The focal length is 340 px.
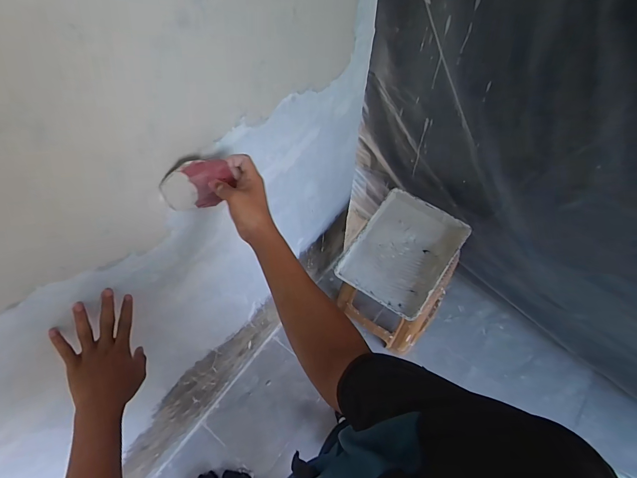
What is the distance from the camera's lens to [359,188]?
1.42 meters

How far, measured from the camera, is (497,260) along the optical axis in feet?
3.90

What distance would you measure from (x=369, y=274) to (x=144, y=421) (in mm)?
709

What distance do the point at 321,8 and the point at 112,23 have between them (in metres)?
0.32

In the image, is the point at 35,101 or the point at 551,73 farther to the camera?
the point at 551,73

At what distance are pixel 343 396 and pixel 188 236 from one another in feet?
1.20

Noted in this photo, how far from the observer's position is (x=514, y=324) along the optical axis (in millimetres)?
1371

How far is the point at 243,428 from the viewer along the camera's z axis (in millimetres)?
1241

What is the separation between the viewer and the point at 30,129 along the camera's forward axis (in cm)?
31.1

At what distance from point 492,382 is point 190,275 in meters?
1.19

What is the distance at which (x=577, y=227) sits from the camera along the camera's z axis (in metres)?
0.85

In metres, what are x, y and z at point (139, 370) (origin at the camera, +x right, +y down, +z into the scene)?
(-0.265, 0.195, 0.509)

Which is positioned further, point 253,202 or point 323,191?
point 323,191

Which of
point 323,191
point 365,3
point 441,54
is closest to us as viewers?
point 365,3

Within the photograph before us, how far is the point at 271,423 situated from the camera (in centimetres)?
124.3

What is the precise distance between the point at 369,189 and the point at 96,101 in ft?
3.63

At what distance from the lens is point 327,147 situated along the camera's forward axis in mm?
825

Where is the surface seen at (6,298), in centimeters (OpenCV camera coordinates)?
(-34.5, 6.5, 38.1)

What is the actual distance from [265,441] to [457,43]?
4.307 ft

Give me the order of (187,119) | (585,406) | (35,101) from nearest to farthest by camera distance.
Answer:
1. (35,101)
2. (187,119)
3. (585,406)

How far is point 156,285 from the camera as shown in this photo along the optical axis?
0.58m

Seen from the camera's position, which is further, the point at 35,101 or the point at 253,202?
the point at 253,202

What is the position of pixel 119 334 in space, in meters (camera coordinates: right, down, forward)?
(-0.293, 0.141, 0.507)
